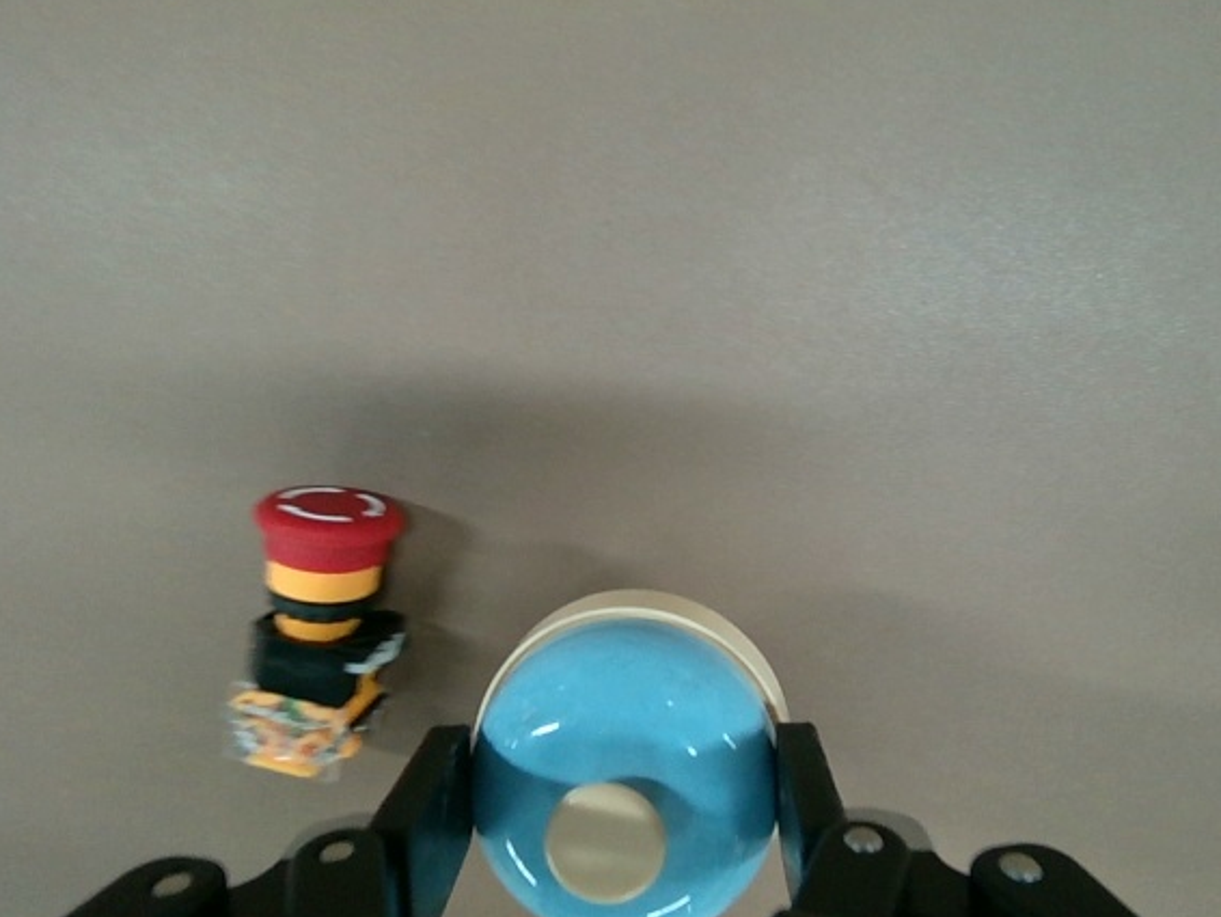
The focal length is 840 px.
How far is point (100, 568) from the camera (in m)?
0.260
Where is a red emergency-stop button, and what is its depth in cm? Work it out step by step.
Pixel: (322, 529)
Endpoints: (262, 529), (402, 529)
Apparent size = 402 - 262 = 140 px
True size: about 3.6 cm
Distance = focal length * true size / apparent size = 840 * 3.6 / 140 = 21.6 cm
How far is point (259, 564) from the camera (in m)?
0.255
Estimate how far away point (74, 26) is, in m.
0.240
